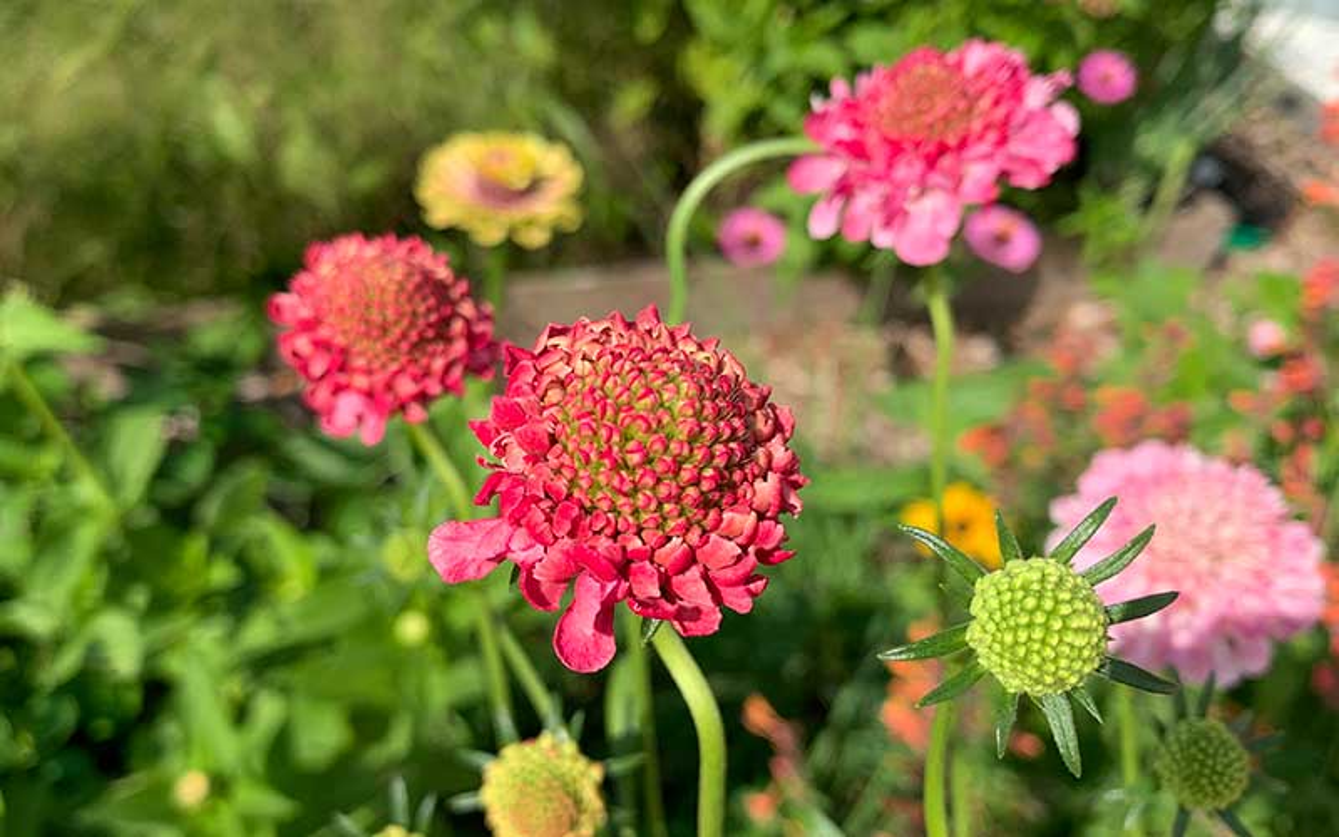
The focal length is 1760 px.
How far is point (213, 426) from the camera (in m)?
0.504
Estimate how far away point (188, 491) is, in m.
0.489
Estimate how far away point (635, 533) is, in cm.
26.0
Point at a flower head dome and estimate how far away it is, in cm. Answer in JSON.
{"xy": [630, 482], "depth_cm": 25.8}
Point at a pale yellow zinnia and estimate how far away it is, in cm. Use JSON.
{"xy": [501, 188], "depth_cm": 53.2}
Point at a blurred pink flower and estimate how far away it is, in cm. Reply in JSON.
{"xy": [929, 144], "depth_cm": 33.1}
